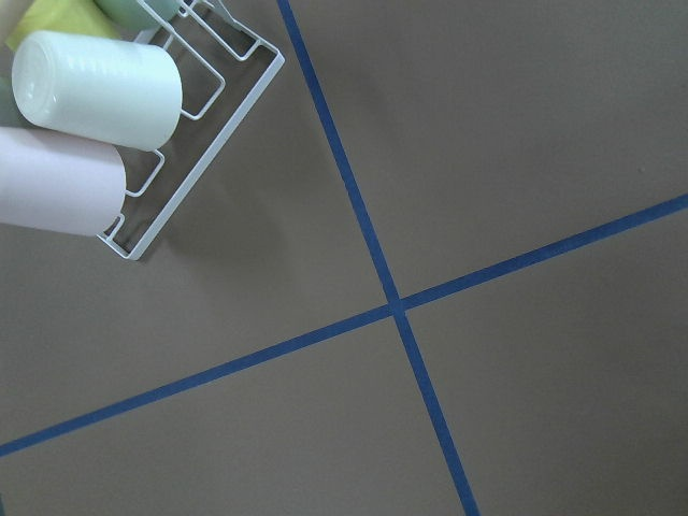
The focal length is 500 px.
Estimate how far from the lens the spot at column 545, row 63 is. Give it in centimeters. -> 39
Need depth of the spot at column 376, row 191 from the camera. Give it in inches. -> 16
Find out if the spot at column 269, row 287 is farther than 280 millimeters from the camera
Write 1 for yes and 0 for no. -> 1
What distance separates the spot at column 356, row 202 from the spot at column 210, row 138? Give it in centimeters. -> 15
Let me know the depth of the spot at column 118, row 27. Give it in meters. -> 0.38
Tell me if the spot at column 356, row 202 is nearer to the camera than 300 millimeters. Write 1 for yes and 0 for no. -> 0
